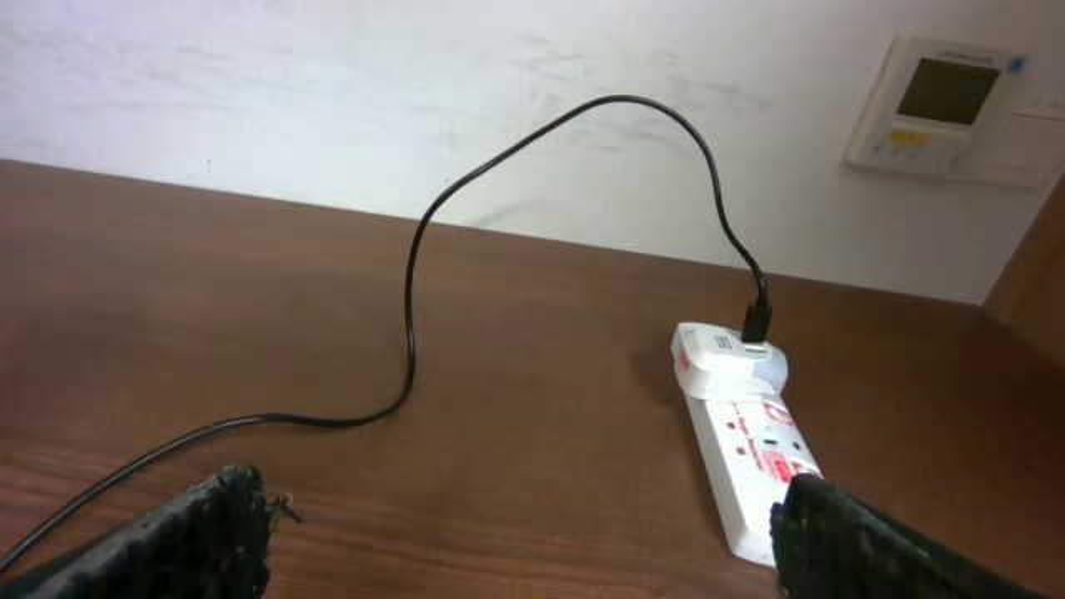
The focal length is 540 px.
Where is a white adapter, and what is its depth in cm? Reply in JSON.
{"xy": [729, 373], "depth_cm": 35.7}
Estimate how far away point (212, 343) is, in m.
0.379
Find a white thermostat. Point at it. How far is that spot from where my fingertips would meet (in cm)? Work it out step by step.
Where the fingertips would meet: at (526, 496), depth: about 9.5 cm
White thermostat: at (949, 85), depth: about 51.7 cm
Ahead = object depth - fingertip depth = 51.7 - 9.5 = 42.2 cm
Right of the fingertips: about 40.8 cm
Down from the fingertips: about -24.0 cm
Total distance = sqrt(ahead^2 + right^2 + down^2) = sqrt(42.2^2 + 40.8^2 + (-24.0)^2) = 63.4 cm
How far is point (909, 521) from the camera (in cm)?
33.0
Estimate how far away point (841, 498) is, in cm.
8.0
